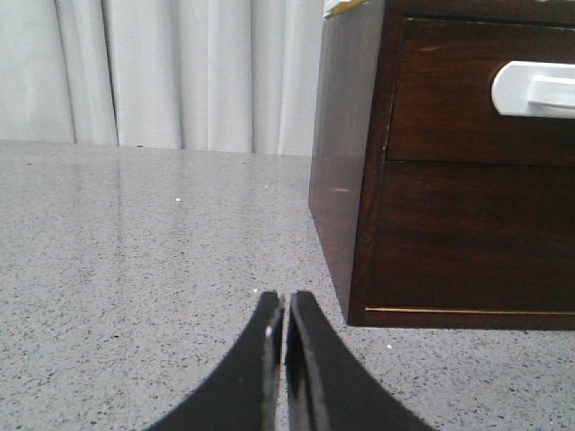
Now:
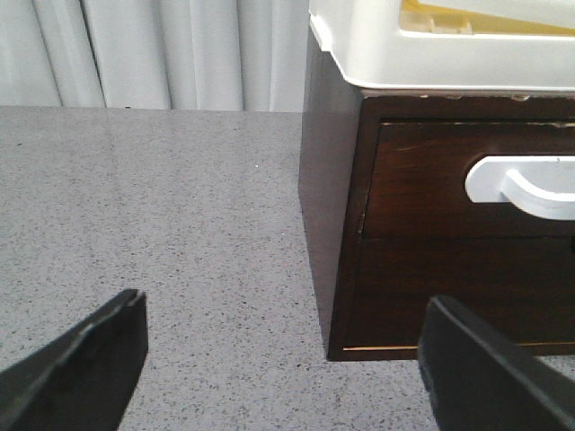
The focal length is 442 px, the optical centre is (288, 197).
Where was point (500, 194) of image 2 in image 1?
[529, 103]
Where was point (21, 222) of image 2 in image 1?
[21, 214]
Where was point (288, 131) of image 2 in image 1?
[297, 166]
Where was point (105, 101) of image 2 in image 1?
[119, 140]
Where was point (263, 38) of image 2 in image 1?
[275, 81]
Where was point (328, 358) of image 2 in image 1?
[348, 323]
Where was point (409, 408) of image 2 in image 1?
[445, 367]
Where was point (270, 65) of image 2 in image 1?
[281, 107]
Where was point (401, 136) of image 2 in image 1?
[425, 34]
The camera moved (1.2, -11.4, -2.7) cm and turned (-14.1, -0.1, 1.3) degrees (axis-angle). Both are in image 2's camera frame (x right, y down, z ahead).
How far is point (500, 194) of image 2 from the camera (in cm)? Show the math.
In image 1: (529, 103)
Lens distortion: small
With the camera's turn undone = (529, 103) rotated by (14.1, 0.1, -1.3) degrees = (548, -26)
Parallax in y = -26 - 194 = -220 px
Pixels from centre = -26 - 197 = -223 px
Depth = (focal length · move down - pixels from centre · move ahead) / parallax = (442 · (-11.4) - (-223) · (-2.7)) / (-220) = (-5038.8 - 602.1) / (-220) = -5640.9 / (-220) = 25.6 cm
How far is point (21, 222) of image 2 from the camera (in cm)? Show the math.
In image 1: (21, 214)
Lens distortion: small
With the camera's turn undone = (21, 214) rotated by (14.1, 0.1, -1.3) degrees = (16, 110)
Parallax in y = 110 - 222 = -112 px
Pixels from centre = 110 - 197 = -87 px
Depth = (focal length · move down - pixels from centre · move ahead) / parallax = (442 · (-11.4) - (-87) · (-2.7)) / (-112) = (-5038.8 - 234.9) / (-112) = -5273.7 / (-112) = 47.1 cm
